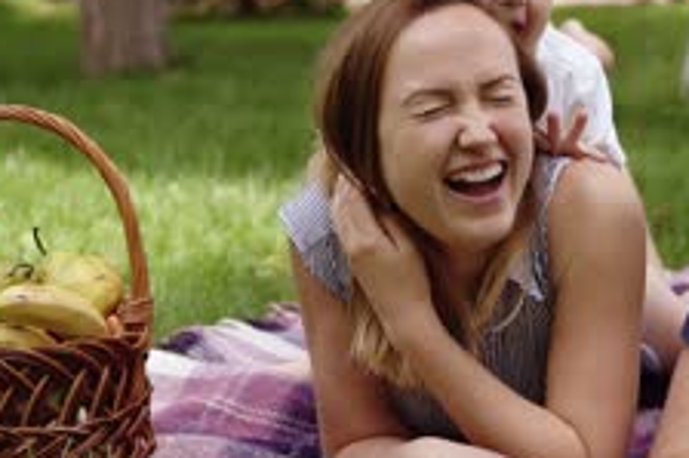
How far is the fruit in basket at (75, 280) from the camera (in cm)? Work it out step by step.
Edge pixels: (41, 258), (122, 300)
Physical size ≈ 15.8 cm
Size in the image = sqrt((122 - 41)^2 + (300 - 258)^2) = 91 px
Focal length ≈ 2250 px
Distance from the camera = focal length * physical size / size in the image = 2250 * 15.8 / 91 = 390.7 cm
